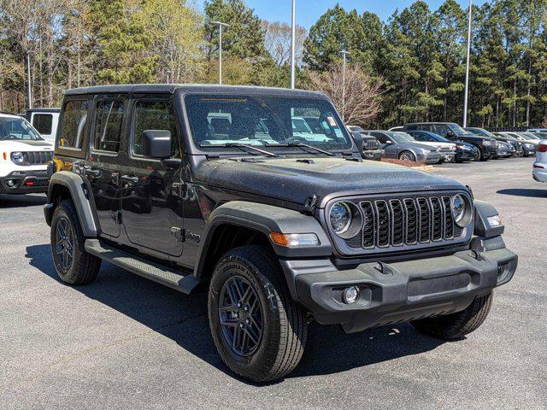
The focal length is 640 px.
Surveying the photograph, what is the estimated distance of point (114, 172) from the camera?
575cm

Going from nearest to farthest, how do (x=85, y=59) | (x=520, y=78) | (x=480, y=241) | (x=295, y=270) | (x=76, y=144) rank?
(x=295, y=270) → (x=480, y=241) → (x=76, y=144) → (x=85, y=59) → (x=520, y=78)

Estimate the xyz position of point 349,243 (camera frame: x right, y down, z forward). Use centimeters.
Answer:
(46, 23, 385)

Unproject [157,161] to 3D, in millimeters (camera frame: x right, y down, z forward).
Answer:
(-938, -356, 5156)

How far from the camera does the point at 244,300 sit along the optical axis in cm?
408

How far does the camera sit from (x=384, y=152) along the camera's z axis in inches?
1032

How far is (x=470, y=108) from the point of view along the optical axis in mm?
78438

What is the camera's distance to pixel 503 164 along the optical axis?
95.0 ft

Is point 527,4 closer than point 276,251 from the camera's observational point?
No

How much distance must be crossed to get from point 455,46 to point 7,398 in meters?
75.5

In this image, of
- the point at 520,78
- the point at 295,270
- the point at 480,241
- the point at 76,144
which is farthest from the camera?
the point at 520,78

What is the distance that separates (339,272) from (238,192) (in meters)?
1.00

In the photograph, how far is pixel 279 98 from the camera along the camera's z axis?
18.0 feet

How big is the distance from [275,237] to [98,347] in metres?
1.87

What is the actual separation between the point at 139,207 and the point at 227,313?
157cm

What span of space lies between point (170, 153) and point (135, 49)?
1861 inches

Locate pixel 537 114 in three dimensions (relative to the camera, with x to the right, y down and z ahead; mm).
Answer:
(31338, -10818, 75688)

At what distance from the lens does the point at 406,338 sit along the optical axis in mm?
5020

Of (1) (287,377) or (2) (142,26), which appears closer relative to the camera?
(1) (287,377)

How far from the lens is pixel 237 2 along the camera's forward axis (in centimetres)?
7219

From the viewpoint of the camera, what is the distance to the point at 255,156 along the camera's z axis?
495 centimetres

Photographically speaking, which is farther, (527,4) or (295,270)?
(527,4)

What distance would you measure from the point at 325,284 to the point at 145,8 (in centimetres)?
5233
